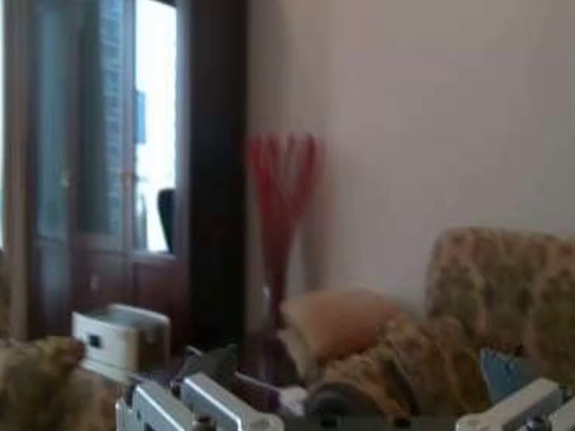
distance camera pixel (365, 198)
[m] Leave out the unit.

2.367

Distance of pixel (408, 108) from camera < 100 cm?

Nope.

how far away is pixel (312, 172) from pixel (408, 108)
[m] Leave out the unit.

0.537

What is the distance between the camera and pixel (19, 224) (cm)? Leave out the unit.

351.8

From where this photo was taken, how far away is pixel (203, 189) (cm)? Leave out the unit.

254.0

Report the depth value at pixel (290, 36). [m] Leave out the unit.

2.619

